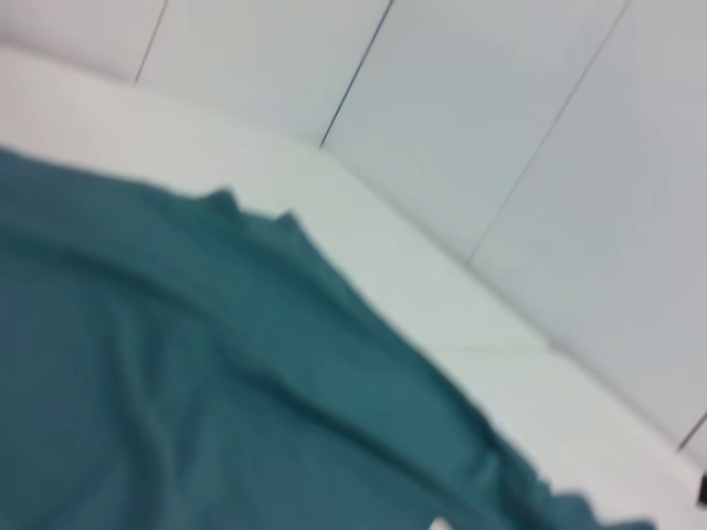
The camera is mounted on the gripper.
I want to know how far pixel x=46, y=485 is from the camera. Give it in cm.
31.3 cm
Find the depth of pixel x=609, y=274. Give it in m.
0.888 m
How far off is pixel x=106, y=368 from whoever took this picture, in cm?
40.5 cm
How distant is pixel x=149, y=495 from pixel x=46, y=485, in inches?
1.9 in
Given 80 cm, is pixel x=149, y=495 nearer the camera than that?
Yes
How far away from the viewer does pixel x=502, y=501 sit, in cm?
49.0 cm
